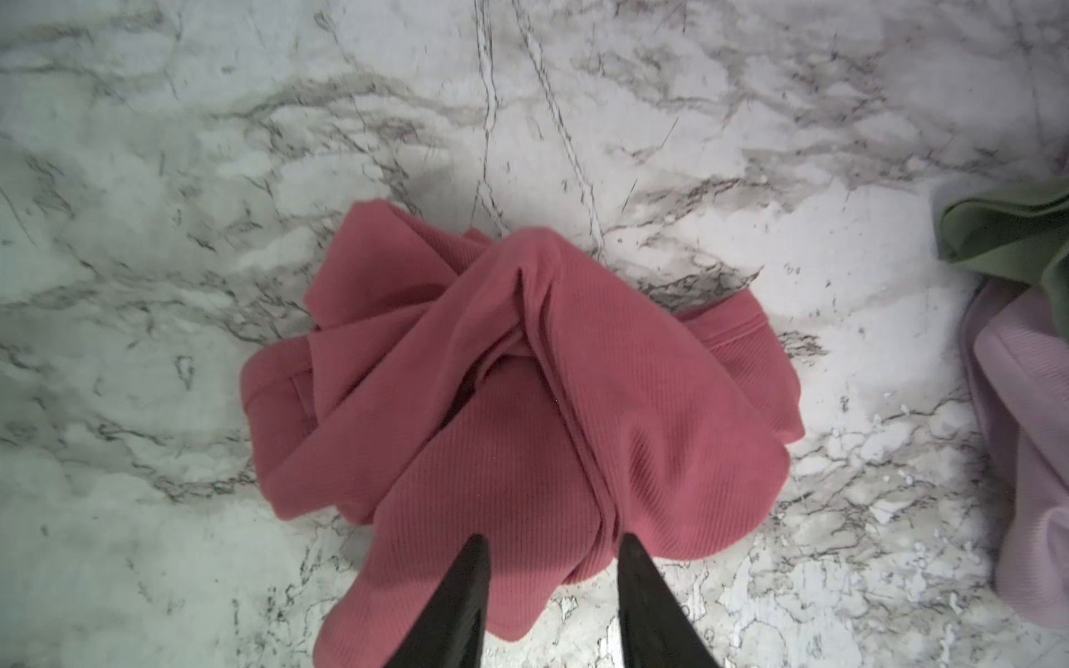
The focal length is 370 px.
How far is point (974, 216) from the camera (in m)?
0.21
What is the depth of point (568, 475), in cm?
11.6
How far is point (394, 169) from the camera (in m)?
0.21
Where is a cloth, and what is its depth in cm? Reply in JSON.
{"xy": [625, 416], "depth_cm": 11.7}
